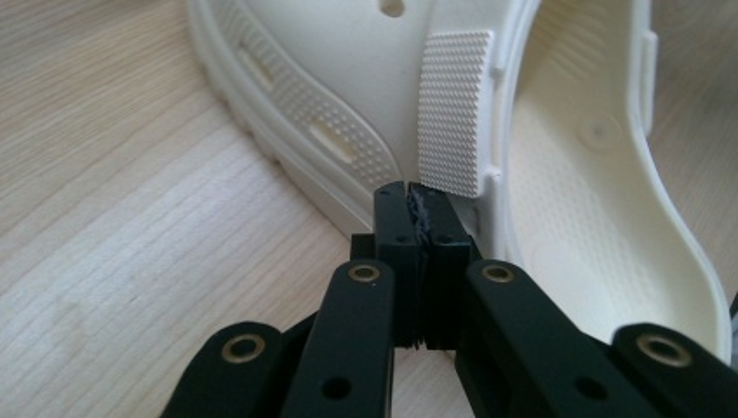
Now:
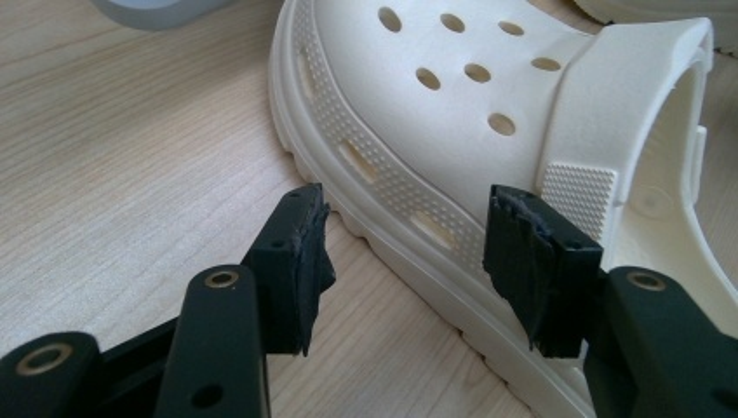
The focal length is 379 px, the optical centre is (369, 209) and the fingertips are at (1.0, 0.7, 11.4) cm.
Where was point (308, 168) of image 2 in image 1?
[218, 81]
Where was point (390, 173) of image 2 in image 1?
[283, 73]
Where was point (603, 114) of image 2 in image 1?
out of view
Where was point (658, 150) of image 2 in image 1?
[602, 64]
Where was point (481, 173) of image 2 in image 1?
[367, 63]
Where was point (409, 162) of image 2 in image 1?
[298, 57]
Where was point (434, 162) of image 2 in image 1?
[321, 54]
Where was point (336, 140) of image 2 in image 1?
[235, 42]
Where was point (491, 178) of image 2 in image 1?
[378, 69]
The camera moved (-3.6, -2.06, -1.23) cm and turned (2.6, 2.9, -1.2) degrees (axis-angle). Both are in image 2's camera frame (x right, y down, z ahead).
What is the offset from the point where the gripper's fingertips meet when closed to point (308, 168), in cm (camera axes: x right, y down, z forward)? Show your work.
Match in image 1: (218, 81)
Lens distortion: small
Corrected for the turn = (218, 81) rotated by (-2.6, -2.9, 1.2) degrees = (200, 94)
Shift in x = 200 - 308 = -108 px
Pixels from centre = 200 - 369 = -169 px
Depth = (focal length * move right - pixels from centre * move ahead) / shift = (379 * (-3.6) - (-169) * (-1.23)) / (-108) = (-1364.4 - 207.87) / (-108) = -1572.27 / (-108) = 14.6 cm
Right of the camera = (x - centre x) * depth / focal length = (308 - 369) * 14.6 / 379 = -2.3 cm
Down from the camera = (y - centre y) * depth / focal length = (168 - 209) * 14.6 / 379 = -1.6 cm
Offset = (right, down, depth) - fingertips = (-2.3, -1.6, 14.6) - (1.0, 0.7, 11.4) = (-3.3, -2.3, 3.2) cm
Between the fingers? no
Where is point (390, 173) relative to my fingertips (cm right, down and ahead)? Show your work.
Match in image 1: (283, 73)
Lens distortion: small
Corrected for the turn = (283, 73) rotated by (-2.6, -2.9, 1.2) degrees = (267, 89)
Shift in x = 267 - 390 = -123 px
Pixels from centre = 267 - 369 = -102 px
Depth = (focal length * move right - pixels from centre * move ahead) / shift = (379 * (-3.6) - (-102) * (-1.23)) / (-123) = (-1364.4 - 125.46) / (-123) = -1489.86 / (-123) = 12.1 cm
Right of the camera = (x - centre x) * depth / focal length = (390 - 369) * 12.1 / 379 = 0.7 cm
Down from the camera = (y - centre y) * depth / focal length = (173 - 209) * 12.1 / 379 = -1.1 cm
Offset = (right, down, depth) - fingertips = (0.7, -1.1, 12.1) - (1.0, 0.7, 11.4) = (-0.3, -1.8, 0.7) cm
Between the fingers? maybe
